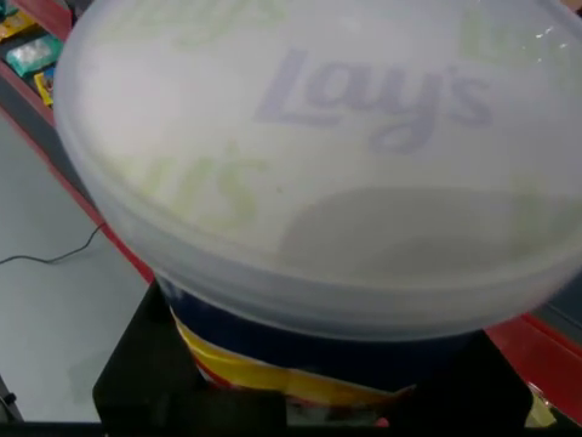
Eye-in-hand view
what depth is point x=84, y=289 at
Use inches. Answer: 48.6 in
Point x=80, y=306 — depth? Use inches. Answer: 47.4 in
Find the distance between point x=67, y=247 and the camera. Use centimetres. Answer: 131.6 cm
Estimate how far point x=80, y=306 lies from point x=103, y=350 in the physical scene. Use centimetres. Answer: 17.5 cm
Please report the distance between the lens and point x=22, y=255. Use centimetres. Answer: 130.3 cm
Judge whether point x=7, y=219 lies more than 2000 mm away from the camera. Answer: no
